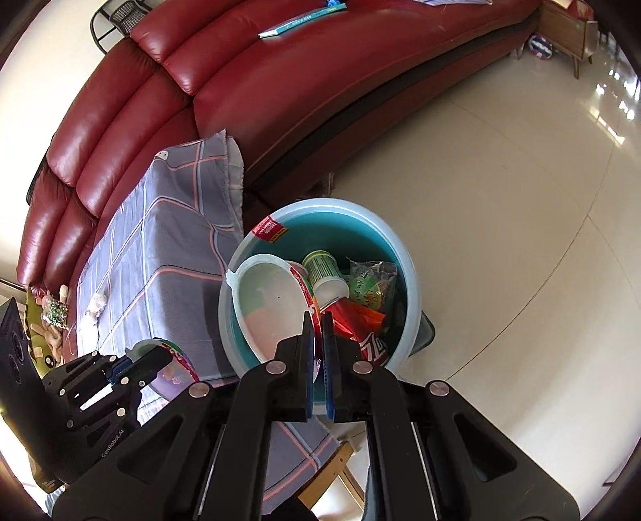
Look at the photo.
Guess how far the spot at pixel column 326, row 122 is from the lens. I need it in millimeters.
520 mm
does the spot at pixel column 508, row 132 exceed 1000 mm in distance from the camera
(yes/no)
no
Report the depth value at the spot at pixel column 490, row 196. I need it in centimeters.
57.1 cm
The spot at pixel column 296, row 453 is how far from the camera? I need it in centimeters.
24.6 cm
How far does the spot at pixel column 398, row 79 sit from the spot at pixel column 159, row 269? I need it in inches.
26.5 in
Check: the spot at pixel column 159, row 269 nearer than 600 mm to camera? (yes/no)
yes
